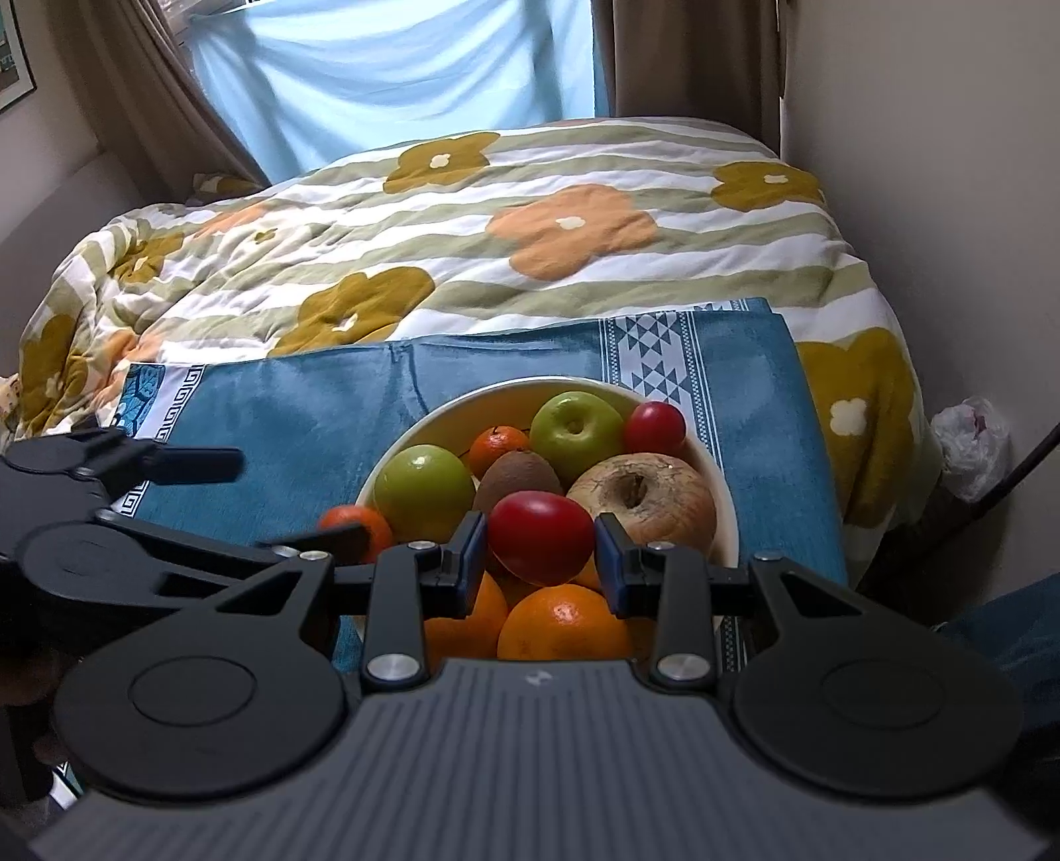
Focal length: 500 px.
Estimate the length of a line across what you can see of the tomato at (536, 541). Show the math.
True size ≈ 2.7 cm
Edges: (519, 577), (560, 495)
Size in the image = sqrt((560 - 519)^2 + (577 - 495)^2) = 92 px
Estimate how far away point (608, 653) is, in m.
0.172
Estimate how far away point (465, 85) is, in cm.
126.8
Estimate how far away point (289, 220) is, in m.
1.004
